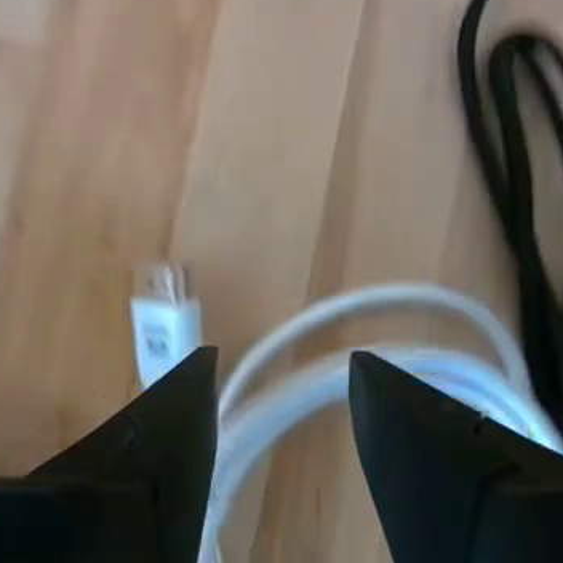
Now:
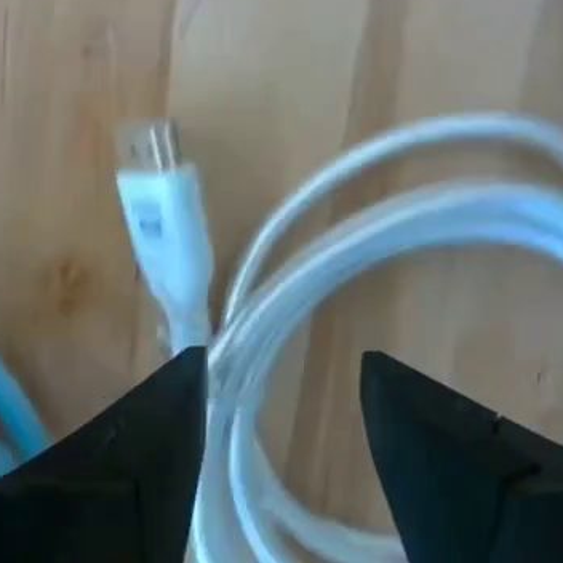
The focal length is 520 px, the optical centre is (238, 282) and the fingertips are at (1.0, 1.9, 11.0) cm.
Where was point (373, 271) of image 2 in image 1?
[325, 416]
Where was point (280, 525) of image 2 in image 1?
out of view
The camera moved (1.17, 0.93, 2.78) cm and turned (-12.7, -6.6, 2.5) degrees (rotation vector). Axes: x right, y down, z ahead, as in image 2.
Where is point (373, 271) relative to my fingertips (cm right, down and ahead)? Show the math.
Match in image 1: (325, 416)
Lens distortion: small, but there's too little parallax to triangulate reliably
Depth by eye ≈ 13.9 cm
Right of the camera = (x − centre x) × depth ÷ focal length = (373 − 238) × 13.9 ÷ 520 = 3.6 cm
Down from the camera = (y − centre y) × depth ÷ focal length = (271 − 282) × 13.9 ÷ 520 = -0.3 cm
Offset = (right, down, depth) − fingertips = (3.6, -0.3, 13.9) − (1.0, 1.9, 11.0) = (2.6, -2.2, 2.9) cm
Would the fingertips close on that exact spot? no
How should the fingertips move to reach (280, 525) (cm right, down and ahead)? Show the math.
Match in image 1: out of view, so can't triangulate
Depth by eye ≈ 14.5 cm
Right of the camera = (x − centre x) × depth ÷ focal length = (280 − 238) × 14.5 ÷ 520 = 1.2 cm
Down from the camera = (y − centre y) × depth ÷ focal length = (525 − 282) × 14.5 ÷ 520 = 6.8 cm
Offset = (right, down, depth) − fingertips = (1.2, 6.8, 14.5) − (1.0, 1.9, 11.0) = (0.2, 4.9, 3.5) cm
Would the fingertips close on that exact spot? no
